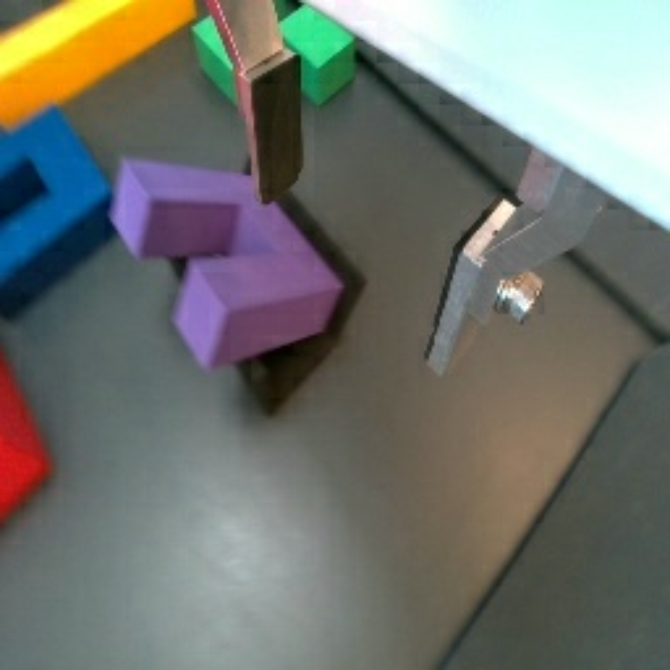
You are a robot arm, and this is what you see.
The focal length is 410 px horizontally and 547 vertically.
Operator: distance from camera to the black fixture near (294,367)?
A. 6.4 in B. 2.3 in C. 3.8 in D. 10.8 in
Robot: D
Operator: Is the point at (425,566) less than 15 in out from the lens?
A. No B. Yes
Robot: B
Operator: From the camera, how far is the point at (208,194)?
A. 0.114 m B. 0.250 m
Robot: B
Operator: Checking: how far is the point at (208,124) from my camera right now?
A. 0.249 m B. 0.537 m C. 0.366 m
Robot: C
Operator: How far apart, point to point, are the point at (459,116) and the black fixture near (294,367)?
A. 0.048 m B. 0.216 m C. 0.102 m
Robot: B
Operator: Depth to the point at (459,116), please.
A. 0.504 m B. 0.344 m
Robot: B
